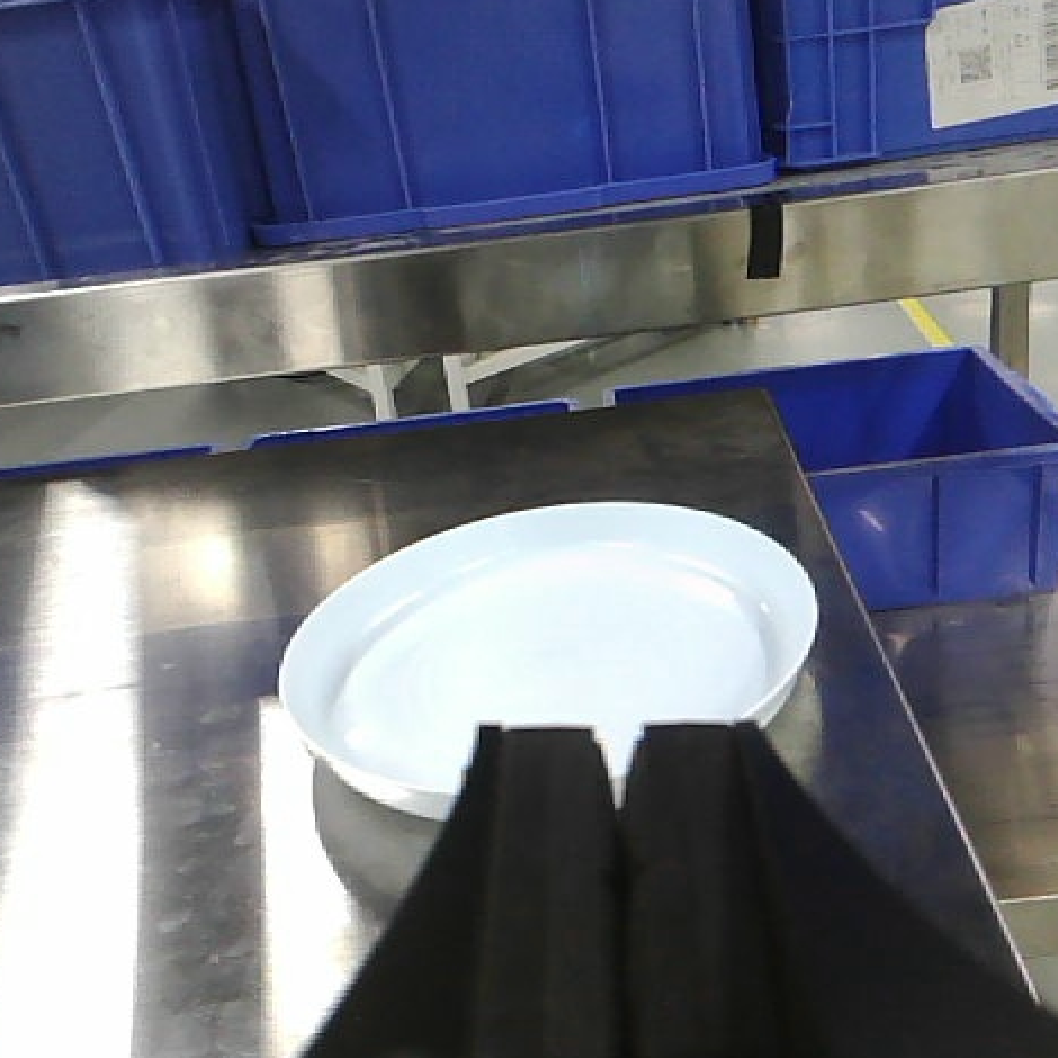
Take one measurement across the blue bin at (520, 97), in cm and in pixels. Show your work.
Physical span: about 31.4 cm
Edge pixels: (257, 119), (753, 79)
Apparent span = sqrt((753 - 257)^2 + (119 - 79)^2) = 498 px
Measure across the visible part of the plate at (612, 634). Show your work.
Physical span: about 18.0 cm
Edge pixels: (284, 705), (813, 592)
Apparent span = sqrt((813 - 284)^2 + (705 - 592)^2) = 541 px
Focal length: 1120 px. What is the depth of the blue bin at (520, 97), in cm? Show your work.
Distance = focal length * physical span / apparent span = 1120 * 31.4 / 498 = 70.6 cm
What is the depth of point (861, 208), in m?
0.549
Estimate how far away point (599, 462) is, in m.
0.570
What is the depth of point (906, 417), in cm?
125.5
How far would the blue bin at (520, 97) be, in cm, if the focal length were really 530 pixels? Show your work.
Distance = focal length * physical span / apparent span = 530 * 31.4 / 498 = 33.4 cm
